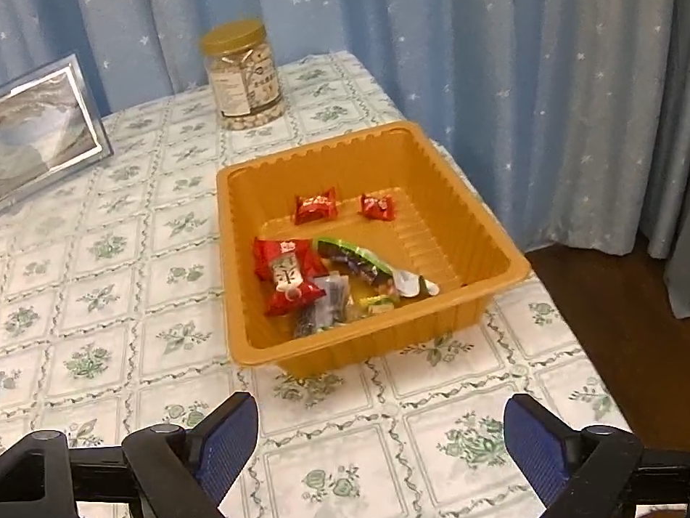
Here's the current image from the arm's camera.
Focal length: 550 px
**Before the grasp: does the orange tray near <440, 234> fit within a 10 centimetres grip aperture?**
No

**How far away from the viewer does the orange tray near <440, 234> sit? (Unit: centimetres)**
49.6 centimetres

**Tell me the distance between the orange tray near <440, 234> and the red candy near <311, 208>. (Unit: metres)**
0.138 metres

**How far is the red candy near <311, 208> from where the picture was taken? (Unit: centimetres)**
54.7 centimetres

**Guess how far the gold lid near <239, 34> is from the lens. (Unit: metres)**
0.672 metres

